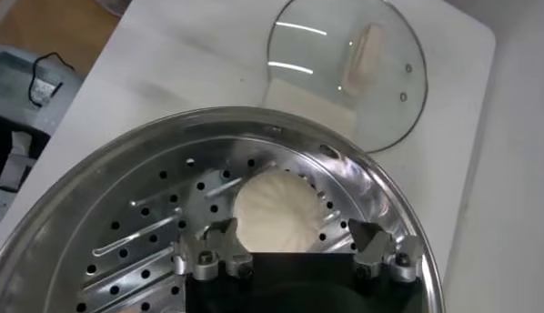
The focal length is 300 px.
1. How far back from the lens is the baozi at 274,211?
roughly 23.9 cm
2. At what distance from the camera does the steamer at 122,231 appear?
roughly 24.5 cm
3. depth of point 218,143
roughly 26.3 cm
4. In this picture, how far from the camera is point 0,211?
roughly 77.2 cm
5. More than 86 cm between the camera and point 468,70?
no
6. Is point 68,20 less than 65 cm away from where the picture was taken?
no
